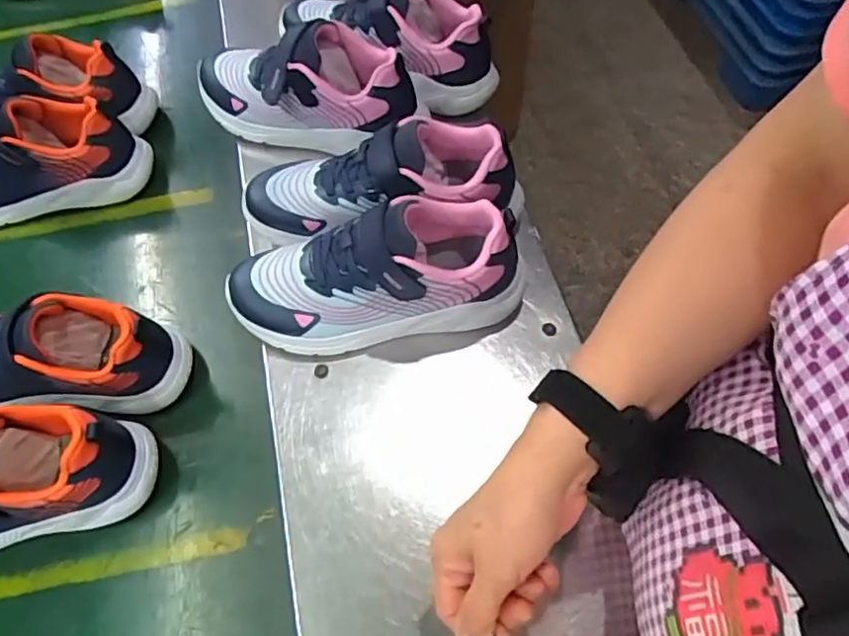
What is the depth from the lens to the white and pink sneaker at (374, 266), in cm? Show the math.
Opposite edges: (227, 302), (517, 249)
Real size across the line of sight ~ 24.2 cm
Apparent size = sqrt((517 - 227)**2 + (302 - 249)**2) = 295 px
Focal length ~ 630 px
Distance = focal length * real size / apparent size = 630 * 24.2 / 295 = 51.7 cm
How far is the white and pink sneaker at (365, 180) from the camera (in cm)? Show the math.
Opposite edges: (241, 197), (514, 166)
Real size across the line of sight ~ 24.2 cm
Apparent size = sqrt((514 - 241)**2 + (197 - 166)**2) = 275 px
Distance = focal length * real size / apparent size = 630 * 24.2 / 275 = 55.4 cm
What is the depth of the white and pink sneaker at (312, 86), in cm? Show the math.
Opposite edges: (218, 123), (403, 58)
Real size across the line of sight ~ 19.6 cm
Apparent size = sqrt((403 - 218)**2 + (123 - 58)**2) = 196 px
Distance = focal length * real size / apparent size = 630 * 19.6 / 196 = 63.0 cm
